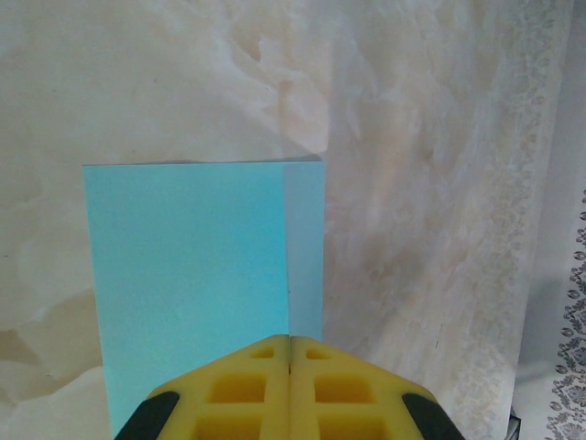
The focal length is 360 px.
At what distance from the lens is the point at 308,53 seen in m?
0.148

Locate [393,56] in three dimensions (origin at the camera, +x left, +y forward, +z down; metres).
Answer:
(-0.057, 0.193, -0.090)

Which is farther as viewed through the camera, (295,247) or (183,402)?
(295,247)

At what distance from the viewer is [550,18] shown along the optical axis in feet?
1.352

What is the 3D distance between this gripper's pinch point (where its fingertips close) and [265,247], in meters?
0.048

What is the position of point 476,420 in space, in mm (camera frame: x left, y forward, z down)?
(-216, 405, 224)

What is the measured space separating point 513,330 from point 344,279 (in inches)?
16.23

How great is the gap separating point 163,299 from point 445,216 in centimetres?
22.4

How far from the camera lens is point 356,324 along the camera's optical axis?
0.201 m

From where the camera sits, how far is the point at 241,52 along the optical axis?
0.126 metres

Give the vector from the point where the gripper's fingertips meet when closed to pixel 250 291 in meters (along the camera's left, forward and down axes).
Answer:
(0.014, 0.037, -0.009)

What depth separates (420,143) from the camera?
227 mm

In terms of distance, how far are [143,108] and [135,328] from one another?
6.6cm

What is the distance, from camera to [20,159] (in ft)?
0.282

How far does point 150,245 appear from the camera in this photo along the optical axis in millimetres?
107

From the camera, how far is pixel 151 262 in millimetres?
108

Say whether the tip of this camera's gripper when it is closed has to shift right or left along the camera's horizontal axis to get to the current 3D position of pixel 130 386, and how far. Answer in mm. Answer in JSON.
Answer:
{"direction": "left", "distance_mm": 49}

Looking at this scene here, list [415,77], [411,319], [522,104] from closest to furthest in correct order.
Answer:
[415,77] → [411,319] → [522,104]

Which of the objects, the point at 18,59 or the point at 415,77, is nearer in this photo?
the point at 18,59

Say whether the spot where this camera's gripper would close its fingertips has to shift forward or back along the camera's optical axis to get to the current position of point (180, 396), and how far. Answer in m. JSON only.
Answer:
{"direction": "back", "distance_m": 0.030}

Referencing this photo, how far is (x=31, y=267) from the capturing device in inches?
3.55

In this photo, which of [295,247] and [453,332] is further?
[453,332]

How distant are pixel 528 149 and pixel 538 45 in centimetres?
11.3

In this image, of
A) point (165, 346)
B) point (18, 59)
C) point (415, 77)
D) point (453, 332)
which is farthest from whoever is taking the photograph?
point (453, 332)

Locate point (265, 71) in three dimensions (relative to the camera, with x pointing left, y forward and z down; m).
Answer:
(0.008, 0.134, -0.056)

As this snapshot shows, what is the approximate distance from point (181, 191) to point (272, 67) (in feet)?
0.202

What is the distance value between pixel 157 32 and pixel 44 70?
0.033 meters
